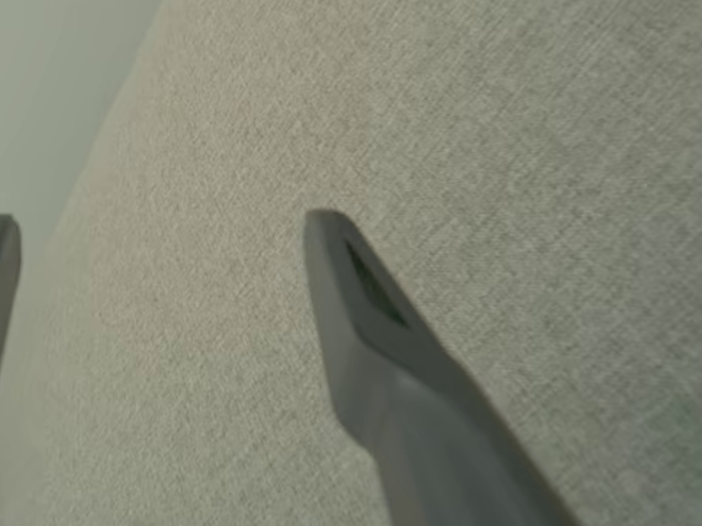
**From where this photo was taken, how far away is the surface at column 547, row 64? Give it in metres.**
About 0.185 metres

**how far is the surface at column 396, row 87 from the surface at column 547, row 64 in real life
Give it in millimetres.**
About 49 millimetres

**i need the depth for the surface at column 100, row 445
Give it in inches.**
About 13.5 inches

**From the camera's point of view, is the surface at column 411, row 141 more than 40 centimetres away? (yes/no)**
No

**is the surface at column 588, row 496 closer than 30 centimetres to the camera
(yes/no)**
Yes

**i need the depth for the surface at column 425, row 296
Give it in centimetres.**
About 20.1 centimetres

